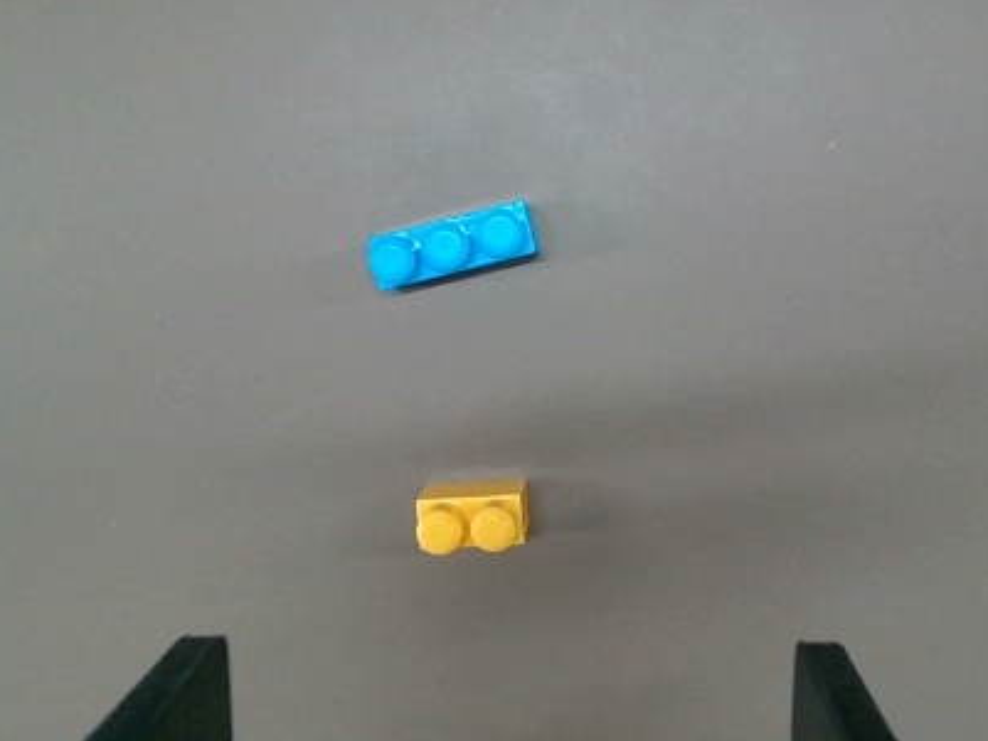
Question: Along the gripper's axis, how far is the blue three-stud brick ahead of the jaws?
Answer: 38.6 centimetres along the approach axis.

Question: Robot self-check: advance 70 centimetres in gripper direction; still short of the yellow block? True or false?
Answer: false

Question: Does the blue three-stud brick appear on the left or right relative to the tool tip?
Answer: Hmm, left.

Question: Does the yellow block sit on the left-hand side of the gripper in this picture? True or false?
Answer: true

